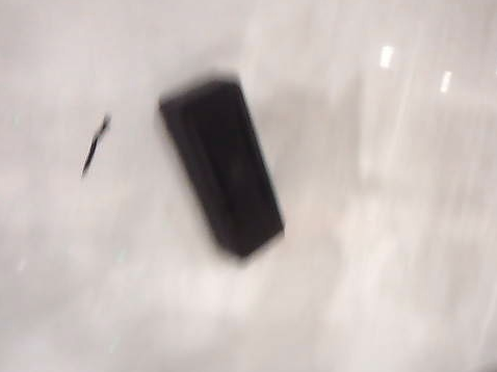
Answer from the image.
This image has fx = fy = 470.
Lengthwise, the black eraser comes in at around 5.0 inches.
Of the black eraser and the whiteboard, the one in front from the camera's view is the black eraser.
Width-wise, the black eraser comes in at 2.1 inches.
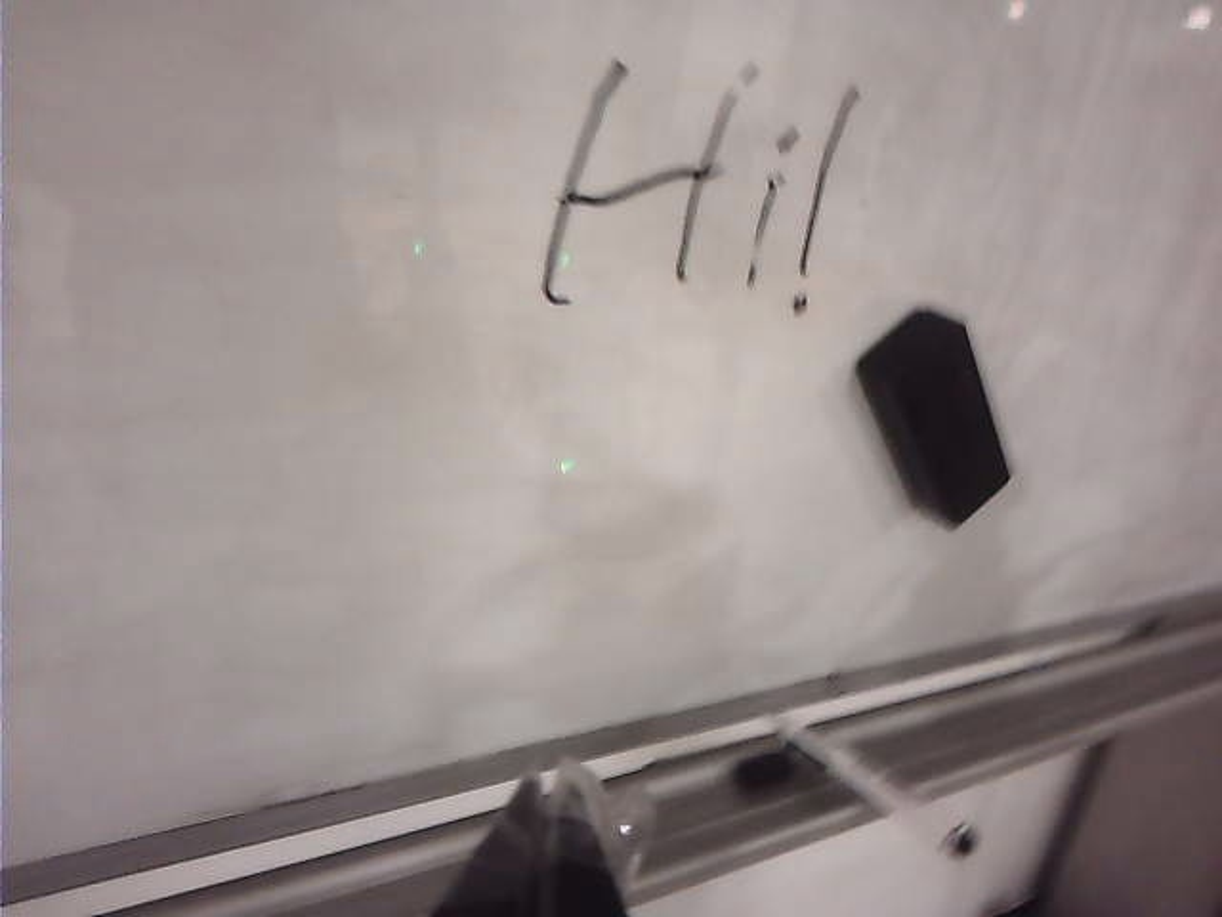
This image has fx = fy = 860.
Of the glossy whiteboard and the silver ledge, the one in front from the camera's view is the glossy whiteboard.
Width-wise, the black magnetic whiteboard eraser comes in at 2.3 inches.
